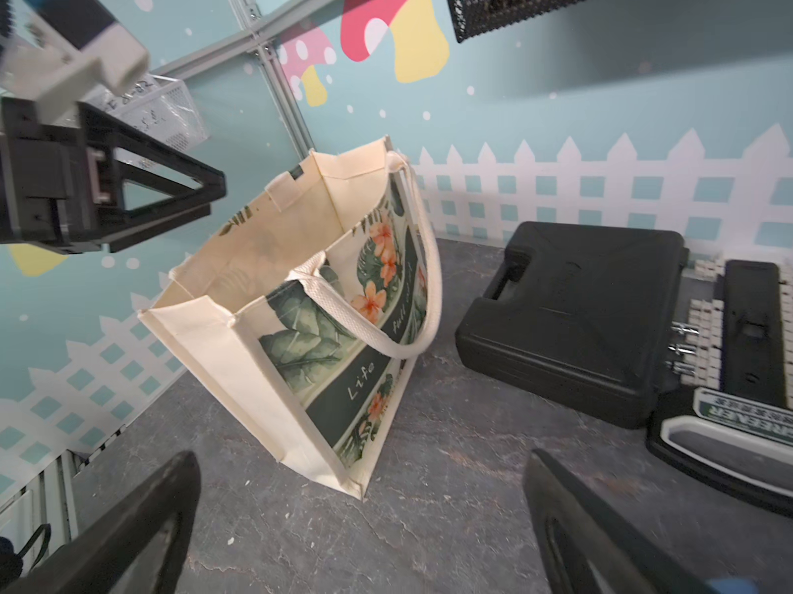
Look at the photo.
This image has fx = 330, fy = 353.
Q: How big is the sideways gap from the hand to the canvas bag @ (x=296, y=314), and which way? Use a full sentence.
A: Lining my fingers up with the canvas bag @ (x=296, y=314) takes a sideways move of 5.5 centimetres left.
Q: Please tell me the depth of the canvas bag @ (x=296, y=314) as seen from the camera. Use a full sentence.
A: The distance between the lens and the canvas bag @ (x=296, y=314) is 26.5 centimetres.
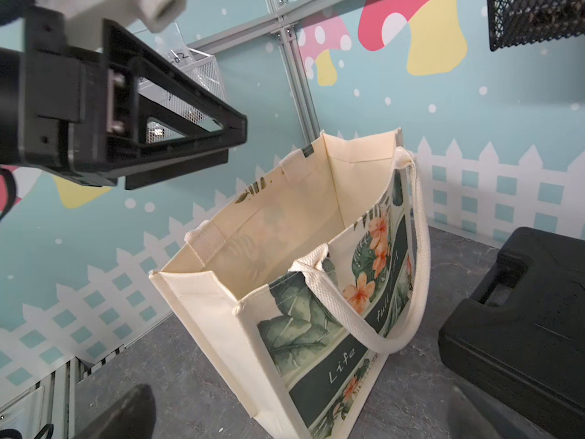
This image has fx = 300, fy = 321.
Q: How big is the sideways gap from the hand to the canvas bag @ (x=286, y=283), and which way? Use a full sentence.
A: Lining my fingers up with the canvas bag @ (x=286, y=283) takes a sideways move of 1.3 centimetres left.
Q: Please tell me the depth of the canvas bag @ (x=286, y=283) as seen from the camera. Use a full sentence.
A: The distance between the lens and the canvas bag @ (x=286, y=283) is 22.6 centimetres.
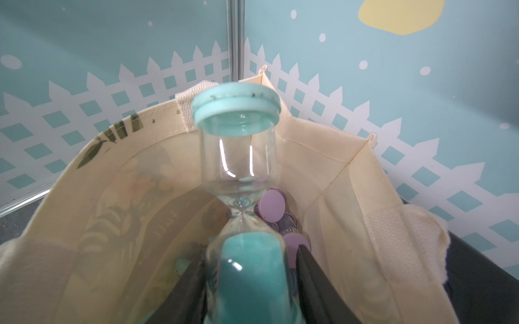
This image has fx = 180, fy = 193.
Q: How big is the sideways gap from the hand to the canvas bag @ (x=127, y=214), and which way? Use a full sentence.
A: Lining my fingers up with the canvas bag @ (x=127, y=214) takes a sideways move of 10.7 centimetres left.
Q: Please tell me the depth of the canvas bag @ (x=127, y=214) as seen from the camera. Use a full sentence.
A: The distance between the lens and the canvas bag @ (x=127, y=214) is 15.0 centimetres.
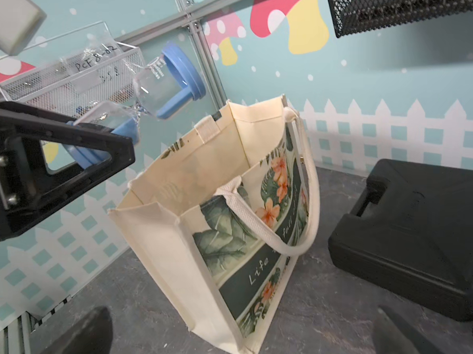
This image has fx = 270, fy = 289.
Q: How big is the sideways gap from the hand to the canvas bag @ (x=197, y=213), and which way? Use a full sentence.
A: Lining my fingers up with the canvas bag @ (x=197, y=213) takes a sideways move of 4.9 centimetres left.
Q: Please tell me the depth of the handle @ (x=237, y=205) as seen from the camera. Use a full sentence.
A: The distance between the lens and the handle @ (x=237, y=205) is 28.4 centimetres.
